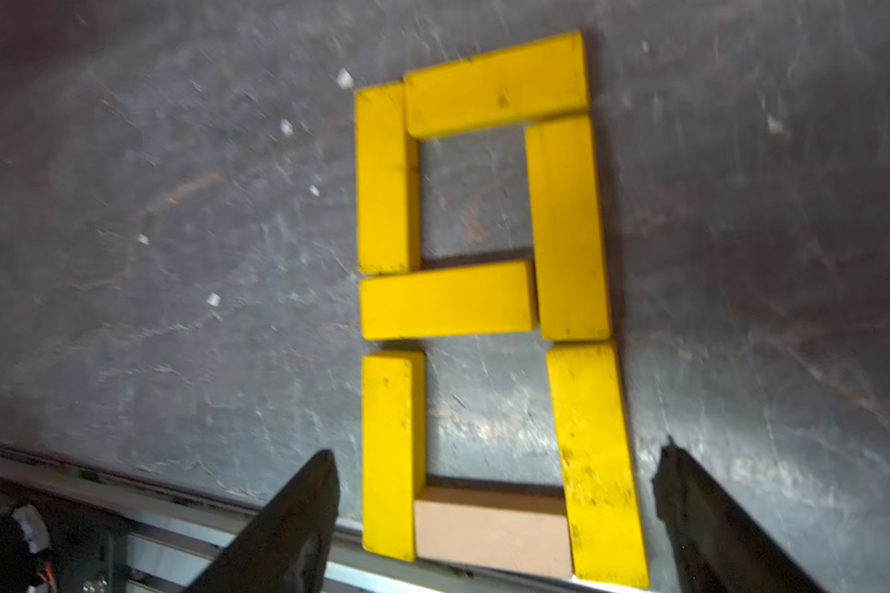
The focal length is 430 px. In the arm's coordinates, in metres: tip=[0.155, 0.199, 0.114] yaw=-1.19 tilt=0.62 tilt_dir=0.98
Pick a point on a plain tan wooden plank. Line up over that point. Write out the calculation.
Plain tan wooden plank: pixel (491, 529)
Spot straight below the gripper: (580, 367)
Offset right in the picture: about -0.040 m
Offset up in the picture: about -0.072 m
Picture right, in the arm's axes = (cos(yaw), sin(yaw)) = (cos(-1.19), sin(-1.19)) = (0.372, -0.928)
Picture up, in the arm's axes = (-sin(yaw), cos(yaw)) = (0.928, 0.372)
Move = offset right * picture right + offset up * picture up = -0.040 * (0.372, -0.928) + (-0.072) * (0.928, 0.372) = (-0.082, 0.010) m
Goal = tip + move = (0.155, 0.199) + (-0.082, 0.010) = (0.073, 0.209) m
Distance to move = sqrt((-0.082)^2 + 0.010^2) = 0.083 m
Lined up to begin with (within 0.02 m)? 0.083 >= 0.02, so no
